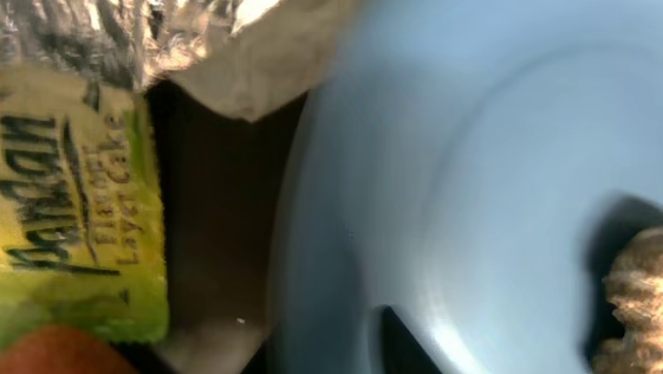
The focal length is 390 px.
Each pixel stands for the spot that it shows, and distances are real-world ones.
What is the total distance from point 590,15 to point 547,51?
15 mm

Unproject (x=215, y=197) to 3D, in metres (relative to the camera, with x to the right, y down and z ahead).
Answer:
(-0.030, 0.003, 0.101)

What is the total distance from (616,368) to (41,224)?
0.159m

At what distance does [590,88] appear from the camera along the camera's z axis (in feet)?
0.363

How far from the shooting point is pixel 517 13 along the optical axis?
0.329 ft

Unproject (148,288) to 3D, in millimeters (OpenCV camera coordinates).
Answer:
(-47, 26, 98)

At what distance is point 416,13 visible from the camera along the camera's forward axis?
97mm

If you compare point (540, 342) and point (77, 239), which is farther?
point (540, 342)

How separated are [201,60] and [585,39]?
0.105 meters

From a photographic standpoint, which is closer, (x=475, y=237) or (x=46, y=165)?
(x=46, y=165)

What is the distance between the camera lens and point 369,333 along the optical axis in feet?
0.341

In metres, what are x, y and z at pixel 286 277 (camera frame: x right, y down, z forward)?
(-0.012, 0.025, 0.106)

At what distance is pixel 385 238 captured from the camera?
10.4 centimetres

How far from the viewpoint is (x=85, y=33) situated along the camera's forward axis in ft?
0.249

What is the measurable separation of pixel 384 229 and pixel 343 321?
2.7 cm

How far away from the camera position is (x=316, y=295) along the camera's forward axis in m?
0.104

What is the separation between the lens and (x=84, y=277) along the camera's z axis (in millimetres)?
93

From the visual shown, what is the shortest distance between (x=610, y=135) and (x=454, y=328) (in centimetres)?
7.5

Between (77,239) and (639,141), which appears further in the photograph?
(639,141)

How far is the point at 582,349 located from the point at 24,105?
162 mm

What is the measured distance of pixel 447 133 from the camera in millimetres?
104
